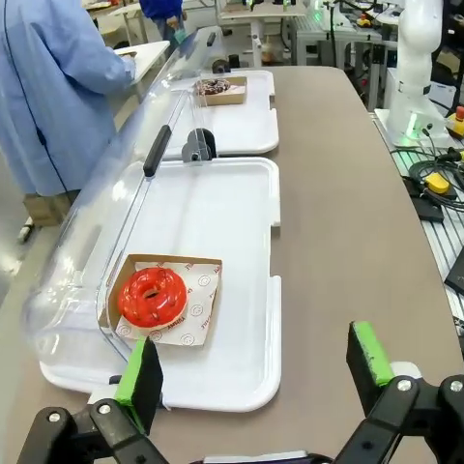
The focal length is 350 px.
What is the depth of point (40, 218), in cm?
191.5
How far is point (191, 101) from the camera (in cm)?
55.0
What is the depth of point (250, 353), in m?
0.406
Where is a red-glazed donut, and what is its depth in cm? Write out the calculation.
Location: (154, 295)
Edge pixels: (119, 298), (186, 298)
Size in pixels = 186 - 119 = 67 px
Actual size ≈ 8.8 cm
Distance from the camera = focal length × actual size / size in pixels = 350 × 8.8 / 67 = 46.0 cm
